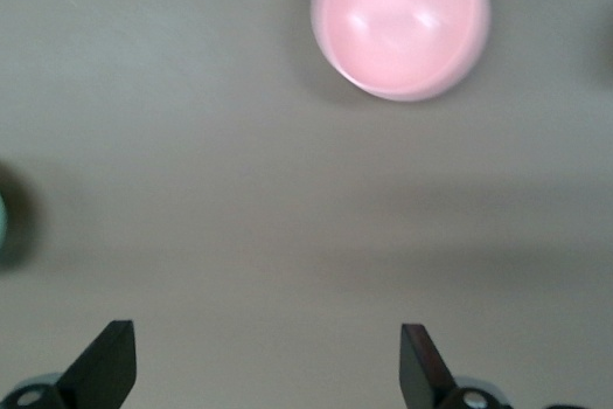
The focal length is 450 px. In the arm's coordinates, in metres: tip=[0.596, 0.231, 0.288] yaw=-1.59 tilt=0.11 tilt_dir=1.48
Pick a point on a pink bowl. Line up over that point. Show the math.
Pink bowl: pixel (401, 14)
Where the gripper would land: (319, 196)
Error right in the image ≈ 0.079 m
Error up in the image ≈ 0.172 m
Image right, in the arm's axes = (cos(yaw), sin(yaw)) = (cos(-1.59), sin(-1.59)) = (-0.019, -1.000)
Image up, in the arm's axes = (-sin(yaw), cos(yaw)) = (1.000, -0.019)
Move = error right × image right + error up × image up = 0.079 × (-0.019, -1.000) + 0.172 × (1.000, -0.019) = (0.170, -0.082) m
Target = tip + move = (0.596, 0.231) + (0.170, -0.082) = (0.766, 0.149) m
Distance to move = √(0.170² + (-0.082)²) = 0.189 m
Lined up already (within 0.02 m)? 0.189 ≥ 0.02, so no
